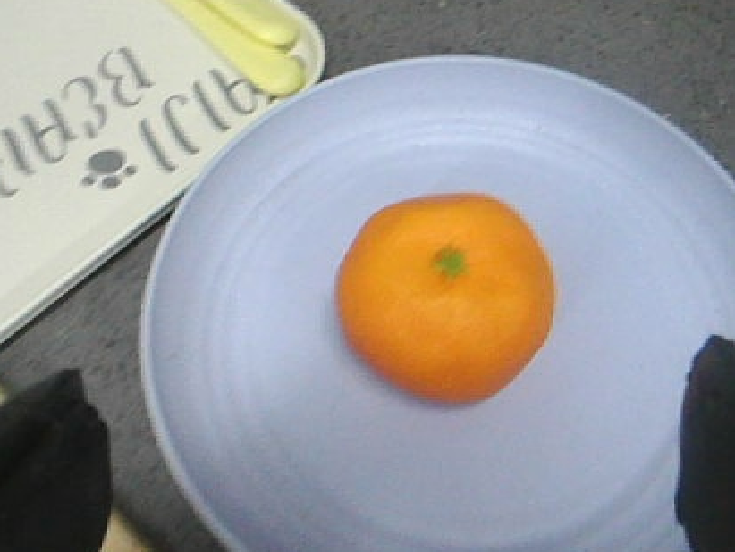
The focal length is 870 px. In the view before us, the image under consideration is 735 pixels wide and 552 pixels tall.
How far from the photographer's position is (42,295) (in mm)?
325

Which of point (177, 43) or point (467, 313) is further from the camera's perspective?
point (177, 43)

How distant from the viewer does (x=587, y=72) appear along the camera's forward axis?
379mm

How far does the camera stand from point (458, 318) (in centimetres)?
26.0

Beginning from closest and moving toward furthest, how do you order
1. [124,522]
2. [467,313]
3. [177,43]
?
1. [467,313]
2. [124,522]
3. [177,43]

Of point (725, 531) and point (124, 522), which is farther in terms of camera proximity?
point (124, 522)

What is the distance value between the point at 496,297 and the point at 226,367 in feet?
0.337

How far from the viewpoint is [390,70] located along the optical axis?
34.0 centimetres

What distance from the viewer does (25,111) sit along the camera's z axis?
1.224 ft

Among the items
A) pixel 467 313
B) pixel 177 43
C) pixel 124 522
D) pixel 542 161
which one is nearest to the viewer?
pixel 467 313

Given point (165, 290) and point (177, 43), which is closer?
point (165, 290)

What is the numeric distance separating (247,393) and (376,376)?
0.045 meters

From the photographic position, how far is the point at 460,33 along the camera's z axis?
0.391 metres

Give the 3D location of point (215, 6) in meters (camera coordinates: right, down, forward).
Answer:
(-0.065, -0.117, 0.380)

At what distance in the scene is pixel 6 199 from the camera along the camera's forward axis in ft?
1.159

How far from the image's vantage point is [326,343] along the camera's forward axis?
320mm

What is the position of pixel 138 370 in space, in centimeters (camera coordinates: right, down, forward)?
(-8.2, 3.4, 32.2)

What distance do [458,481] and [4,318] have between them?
0.559 ft

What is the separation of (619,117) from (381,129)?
9.3cm

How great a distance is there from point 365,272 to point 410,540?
9.1cm

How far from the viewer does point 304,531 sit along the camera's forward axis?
28.4 cm

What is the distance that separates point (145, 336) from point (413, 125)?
134 millimetres

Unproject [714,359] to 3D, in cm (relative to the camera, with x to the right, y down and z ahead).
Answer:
(4.1, 1.0, 10.1)
